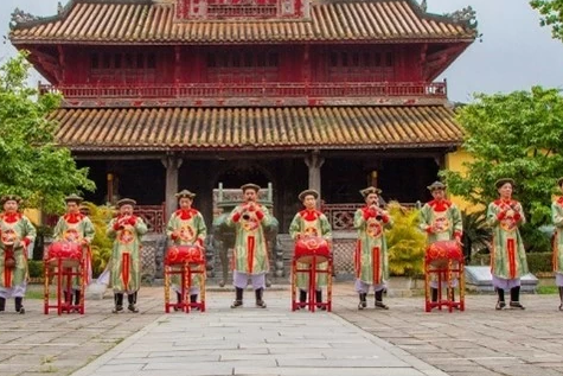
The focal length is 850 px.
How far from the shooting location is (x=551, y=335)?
26.4 feet

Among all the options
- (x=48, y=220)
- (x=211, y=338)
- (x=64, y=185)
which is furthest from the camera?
(x=48, y=220)

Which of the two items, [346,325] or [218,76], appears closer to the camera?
[346,325]

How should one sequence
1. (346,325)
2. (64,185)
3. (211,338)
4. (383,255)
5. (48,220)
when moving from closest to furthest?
(211,338) → (346,325) → (383,255) → (64,185) → (48,220)

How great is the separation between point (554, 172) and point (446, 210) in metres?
9.59

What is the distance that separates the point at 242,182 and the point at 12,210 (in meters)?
13.8

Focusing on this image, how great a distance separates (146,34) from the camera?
24.8 m

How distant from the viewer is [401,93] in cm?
2511

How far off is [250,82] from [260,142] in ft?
11.4

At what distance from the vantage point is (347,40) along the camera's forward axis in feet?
81.4

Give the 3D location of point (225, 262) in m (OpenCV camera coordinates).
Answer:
(-1.34, 1.79, 20.42)

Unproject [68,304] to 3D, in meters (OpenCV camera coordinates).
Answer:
(-2.97, 1.62, 11.81)

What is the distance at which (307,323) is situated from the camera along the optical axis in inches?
370

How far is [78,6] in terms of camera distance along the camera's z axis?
1069 inches

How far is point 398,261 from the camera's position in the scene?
17719mm

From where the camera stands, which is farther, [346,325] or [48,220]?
[48,220]

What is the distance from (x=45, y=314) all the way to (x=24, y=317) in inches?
16.0

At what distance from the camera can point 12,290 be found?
1222cm

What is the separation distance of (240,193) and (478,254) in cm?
598

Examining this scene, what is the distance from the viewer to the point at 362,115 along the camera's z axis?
24525 mm

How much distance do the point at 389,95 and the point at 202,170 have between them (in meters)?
5.94

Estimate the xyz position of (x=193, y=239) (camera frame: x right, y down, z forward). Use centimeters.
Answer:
(-123, 71, 1194)

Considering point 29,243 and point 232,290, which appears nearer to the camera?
point 29,243
